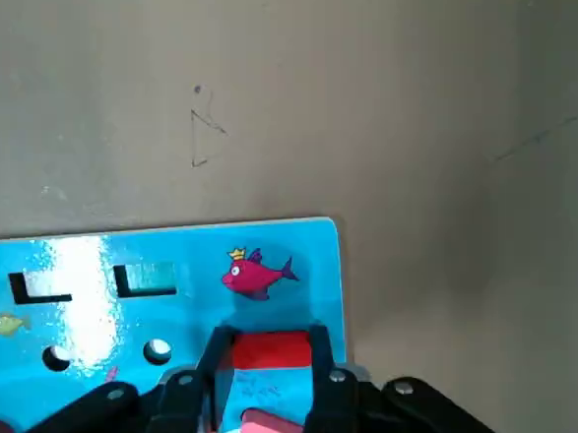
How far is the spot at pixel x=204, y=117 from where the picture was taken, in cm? It's about 14.9 centimeters away.
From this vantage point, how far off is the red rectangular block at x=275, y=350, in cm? 15.5 centimeters, roughly.
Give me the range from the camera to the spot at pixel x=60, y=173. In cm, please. It's about 15.6 centimeters away.
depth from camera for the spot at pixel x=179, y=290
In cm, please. It's roughly 16.1 centimeters from the lens.
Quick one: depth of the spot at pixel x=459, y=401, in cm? Somewhere near 17.0 centimeters.
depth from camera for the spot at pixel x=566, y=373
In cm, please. Approximately 16.5 centimeters.
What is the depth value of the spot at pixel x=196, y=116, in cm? Its depth is about 14.9 centimeters.
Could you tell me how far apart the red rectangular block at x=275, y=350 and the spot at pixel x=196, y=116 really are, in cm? Looks like 9.9 centimeters.
